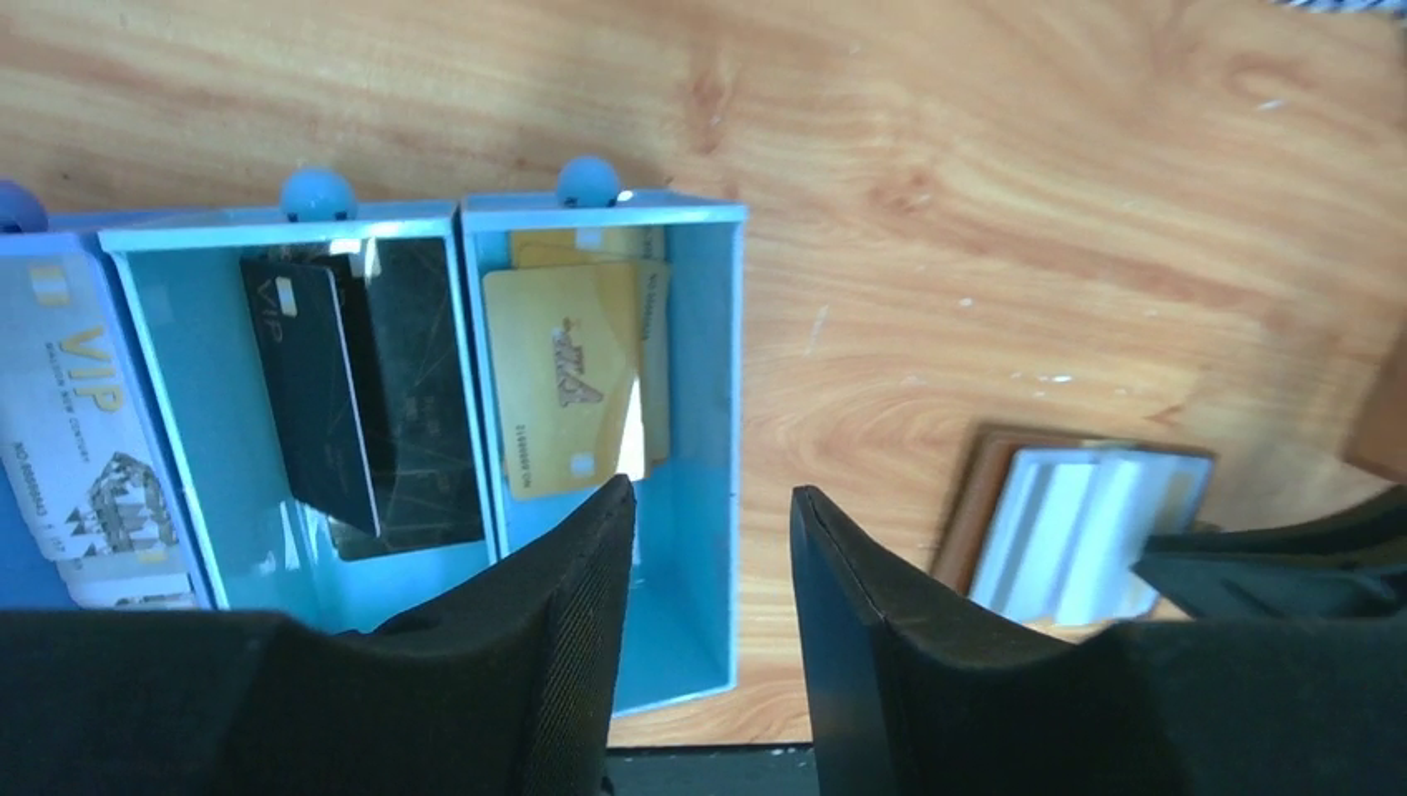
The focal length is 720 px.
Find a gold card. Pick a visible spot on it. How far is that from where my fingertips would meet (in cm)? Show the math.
Where the fingertips would meet: pixel (713, 495), depth ≈ 14.9 cm
Gold card: pixel (559, 310), depth ≈ 25.4 cm
Ahead = object depth - fingertip depth = 25.4 - 14.9 = 10.5 cm
Right of the fingertips ≈ -5.5 cm
Down from the fingertips ≈ -5.2 cm
Distance = √(ahead² + right² + down²) = √(10.5² + (-5.5)² + (-5.2)²) = 12.9 cm
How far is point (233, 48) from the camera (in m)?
0.213
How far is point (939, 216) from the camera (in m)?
0.295
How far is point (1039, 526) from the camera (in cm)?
34.7
